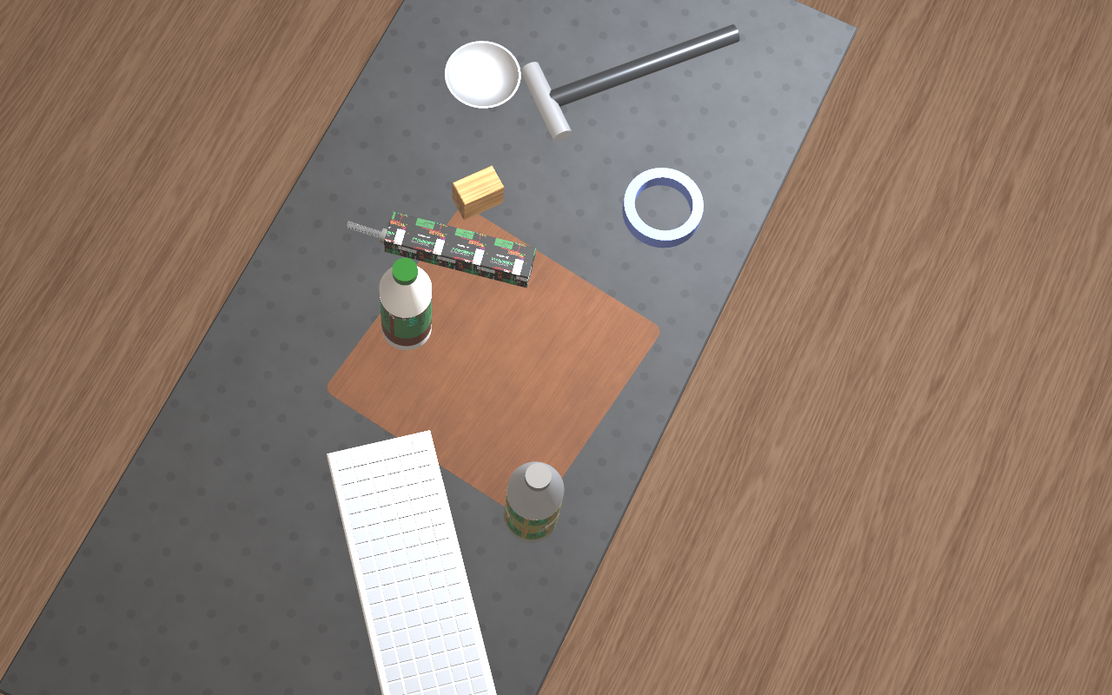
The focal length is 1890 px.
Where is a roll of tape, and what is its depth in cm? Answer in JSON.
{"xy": [669, 181], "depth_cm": 246.7}
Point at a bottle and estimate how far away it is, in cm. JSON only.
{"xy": [533, 502], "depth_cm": 217.2}
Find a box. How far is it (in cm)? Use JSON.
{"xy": [460, 249], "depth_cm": 239.1}
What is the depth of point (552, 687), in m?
3.054
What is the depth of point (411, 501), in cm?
229.3
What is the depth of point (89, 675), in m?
2.209
